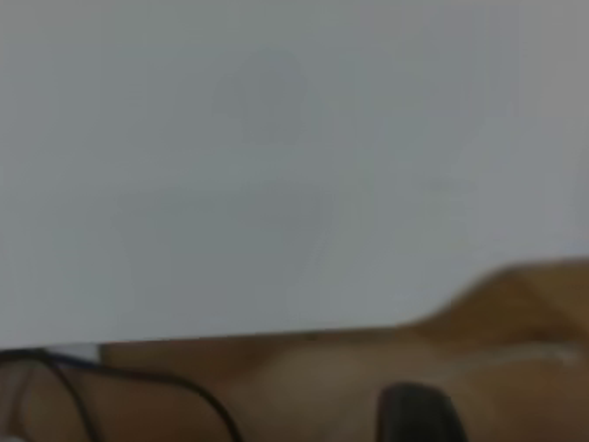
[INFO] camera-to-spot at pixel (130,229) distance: 47.1 cm.
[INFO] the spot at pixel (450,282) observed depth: 47.4 cm.
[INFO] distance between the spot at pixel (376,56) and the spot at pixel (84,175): 14.2 cm.
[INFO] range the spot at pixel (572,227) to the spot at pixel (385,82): 10.4 cm.
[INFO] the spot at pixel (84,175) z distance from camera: 47.4 cm.
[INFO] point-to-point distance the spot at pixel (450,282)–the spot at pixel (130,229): 14.3 cm.
